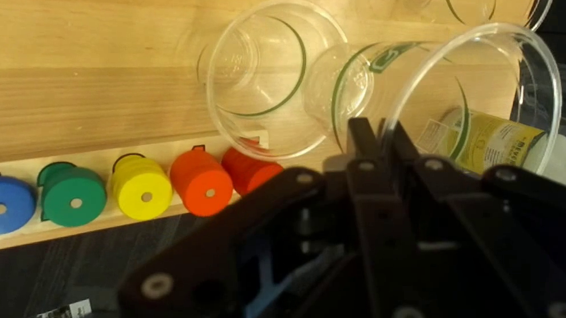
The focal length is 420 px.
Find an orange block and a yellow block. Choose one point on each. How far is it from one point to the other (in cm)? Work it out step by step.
Orange block: pixel (202, 185), depth ≈ 29.4 cm
Yellow block: pixel (142, 190), depth ≈ 28.3 cm
Gap in the image plane ≈ 3.8 cm
Depth gap = 29.4 − 28.3 = 1.1 cm
Distance = √(gap in the image plane² + depth gap²) = √(3.8² + 1.1²) = 4.0 cm
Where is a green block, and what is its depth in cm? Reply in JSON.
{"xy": [74, 197], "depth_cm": 27.1}
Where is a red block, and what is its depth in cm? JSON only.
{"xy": [247, 171], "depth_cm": 31.0}
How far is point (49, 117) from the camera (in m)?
0.28
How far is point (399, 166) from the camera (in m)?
0.15
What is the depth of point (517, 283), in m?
0.08
